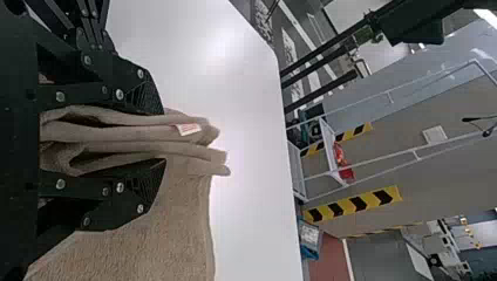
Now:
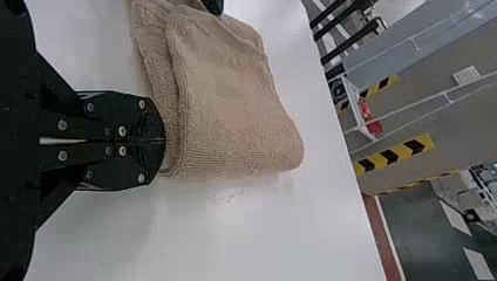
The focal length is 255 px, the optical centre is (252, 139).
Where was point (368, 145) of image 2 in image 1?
[338, 190]
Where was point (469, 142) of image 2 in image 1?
[433, 198]
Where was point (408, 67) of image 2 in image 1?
[383, 117]
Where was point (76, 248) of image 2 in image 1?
out of view
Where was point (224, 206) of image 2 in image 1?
out of view
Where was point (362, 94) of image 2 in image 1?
[338, 137]
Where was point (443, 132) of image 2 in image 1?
[410, 187]
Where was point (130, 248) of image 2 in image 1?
out of view
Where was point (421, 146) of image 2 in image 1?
[389, 198]
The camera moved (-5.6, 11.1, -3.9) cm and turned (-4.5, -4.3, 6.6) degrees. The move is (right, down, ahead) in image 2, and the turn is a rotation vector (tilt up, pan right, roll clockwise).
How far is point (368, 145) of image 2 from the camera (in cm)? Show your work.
Same point in image 1: (338, 190)
Lens distortion: small
With the camera's turn undone = (338, 190) rotated by (4.5, 4.3, -6.6) degrees = (363, 159)
Parallax in y = 159 - 145 = 14 px
Pixels from centre = 159 - 139 = 20 px
Depth = (focal length * move down - pixels from centre * move ahead) / parallax = (255 * 11.1 - 20 * (-3.9)) / 14 = (2830.5 - (-78)) / 14 = 2908.5 / 14 = 207.8 cm
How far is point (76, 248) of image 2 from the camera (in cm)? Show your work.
Same point in image 1: out of view, so can't triangulate
Depth ~ 15.8 cm
